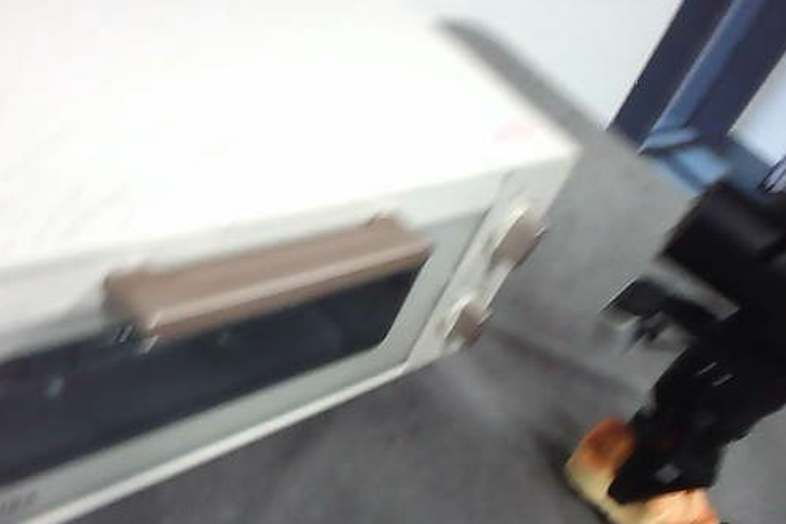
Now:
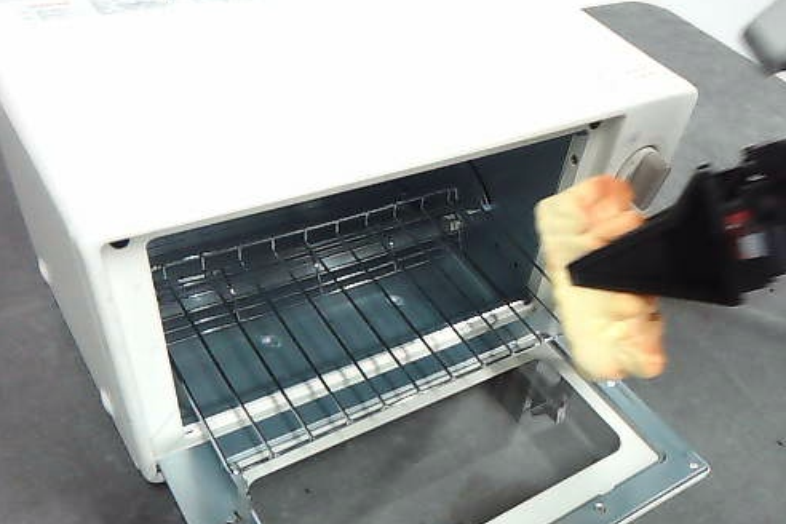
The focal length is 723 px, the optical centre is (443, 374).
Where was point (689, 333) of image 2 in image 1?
[532, 387]
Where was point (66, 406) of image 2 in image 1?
out of view
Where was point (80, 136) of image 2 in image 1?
out of view
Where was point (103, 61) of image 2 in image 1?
out of view
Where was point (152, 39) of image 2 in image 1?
out of view
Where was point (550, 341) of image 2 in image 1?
hidden
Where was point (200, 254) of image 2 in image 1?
out of view
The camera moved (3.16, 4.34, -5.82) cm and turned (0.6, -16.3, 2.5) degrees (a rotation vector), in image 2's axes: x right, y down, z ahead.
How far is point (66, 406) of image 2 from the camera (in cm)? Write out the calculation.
Match in image 1: out of view, so can't triangulate
Depth by eye ≈ 46.0 cm
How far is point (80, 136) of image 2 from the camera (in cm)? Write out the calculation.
Match in image 1: out of view, so can't triangulate
Depth by eye ≈ 30.9 cm
